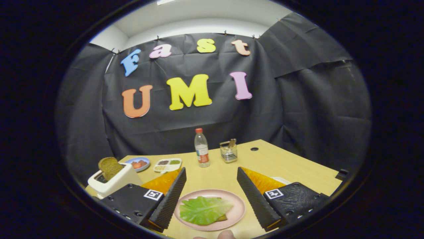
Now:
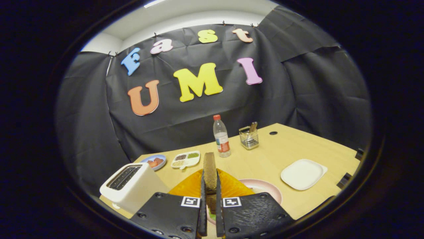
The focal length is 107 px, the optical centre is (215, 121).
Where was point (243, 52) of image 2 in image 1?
[238, 65]
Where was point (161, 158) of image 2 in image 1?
[145, 161]
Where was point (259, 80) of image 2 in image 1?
[249, 96]
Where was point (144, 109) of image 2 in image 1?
[135, 112]
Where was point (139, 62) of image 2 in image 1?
[138, 64]
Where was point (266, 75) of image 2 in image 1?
[257, 90]
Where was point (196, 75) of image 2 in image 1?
[188, 85]
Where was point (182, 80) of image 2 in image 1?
[174, 89]
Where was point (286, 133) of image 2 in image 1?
[267, 150]
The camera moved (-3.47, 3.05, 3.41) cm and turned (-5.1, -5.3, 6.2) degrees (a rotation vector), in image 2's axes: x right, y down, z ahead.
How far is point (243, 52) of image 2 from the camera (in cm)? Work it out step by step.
In image 1: (238, 65)
Lens distortion: too large to triangulate
Estimated depth ≈ 80.0 cm
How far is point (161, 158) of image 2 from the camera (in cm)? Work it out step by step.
In image 1: (145, 161)
Lens distortion: too large to triangulate
Estimated depth ≈ 57.0 cm
